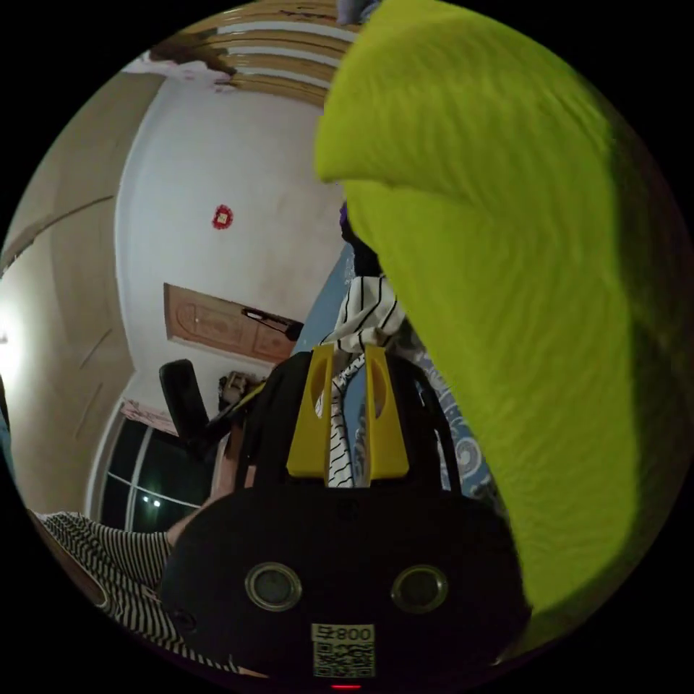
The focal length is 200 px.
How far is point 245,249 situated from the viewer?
2.549 m

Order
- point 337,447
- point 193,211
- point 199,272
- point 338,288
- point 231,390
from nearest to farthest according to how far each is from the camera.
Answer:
1. point 337,447
2. point 338,288
3. point 193,211
4. point 199,272
5. point 231,390

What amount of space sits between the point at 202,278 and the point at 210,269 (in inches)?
9.50

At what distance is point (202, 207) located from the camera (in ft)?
6.507

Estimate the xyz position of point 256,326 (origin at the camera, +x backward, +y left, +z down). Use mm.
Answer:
(-3523, 1717, -477)

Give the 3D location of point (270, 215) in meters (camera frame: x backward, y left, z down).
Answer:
(-2.287, 1.088, -1.879)

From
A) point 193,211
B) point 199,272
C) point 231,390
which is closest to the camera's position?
point 193,211

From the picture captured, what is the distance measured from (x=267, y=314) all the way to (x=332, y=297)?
9.270 ft

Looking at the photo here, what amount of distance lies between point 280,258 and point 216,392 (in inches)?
144.12

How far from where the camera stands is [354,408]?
19.65 inches

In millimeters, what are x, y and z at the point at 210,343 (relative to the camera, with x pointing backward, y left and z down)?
(-3623, 2892, -187)

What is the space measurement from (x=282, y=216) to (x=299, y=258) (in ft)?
2.200

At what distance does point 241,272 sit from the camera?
9.142 feet

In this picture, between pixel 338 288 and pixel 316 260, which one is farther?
pixel 316 260

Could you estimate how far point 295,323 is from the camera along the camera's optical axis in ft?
11.530

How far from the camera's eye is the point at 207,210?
6.698 ft

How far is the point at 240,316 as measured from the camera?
3.323 m

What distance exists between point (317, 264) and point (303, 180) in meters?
1.236

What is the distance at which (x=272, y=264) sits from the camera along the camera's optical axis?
2776 mm

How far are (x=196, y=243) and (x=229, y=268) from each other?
2.267 feet

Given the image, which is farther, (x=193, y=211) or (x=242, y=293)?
(x=242, y=293)

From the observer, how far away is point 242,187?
1949mm

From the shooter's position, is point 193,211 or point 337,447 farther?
point 193,211
